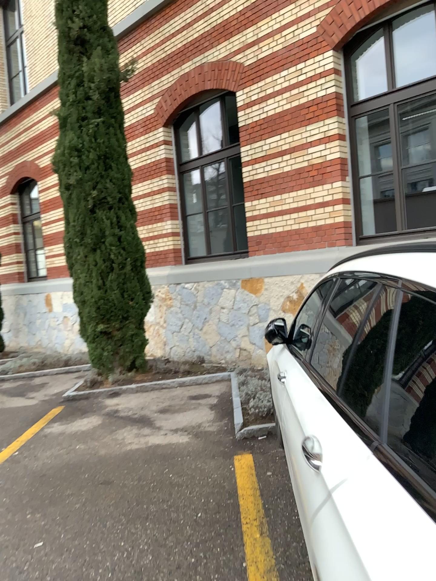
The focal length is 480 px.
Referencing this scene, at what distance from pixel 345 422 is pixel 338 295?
682 mm

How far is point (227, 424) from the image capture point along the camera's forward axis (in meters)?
4.77

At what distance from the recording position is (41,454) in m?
4.45

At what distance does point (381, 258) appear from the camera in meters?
1.59

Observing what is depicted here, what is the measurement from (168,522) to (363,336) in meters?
2.16

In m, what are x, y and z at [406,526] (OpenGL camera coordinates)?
(0.31, -0.40, -0.79)

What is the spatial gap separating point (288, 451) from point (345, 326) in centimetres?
58

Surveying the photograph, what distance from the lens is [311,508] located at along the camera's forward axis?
56.6 inches

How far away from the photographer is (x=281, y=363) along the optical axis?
2510mm

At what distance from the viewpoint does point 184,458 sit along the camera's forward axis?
3.96 m

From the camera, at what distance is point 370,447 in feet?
3.65

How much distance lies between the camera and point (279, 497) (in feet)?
10.3

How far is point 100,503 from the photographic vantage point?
129 inches

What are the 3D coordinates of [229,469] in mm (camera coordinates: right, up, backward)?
(93, -1393, -3633)

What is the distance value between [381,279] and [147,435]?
12.3 feet

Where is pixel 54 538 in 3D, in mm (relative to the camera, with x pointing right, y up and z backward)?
(-976, -1525, -2910)

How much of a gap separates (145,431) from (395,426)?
405cm
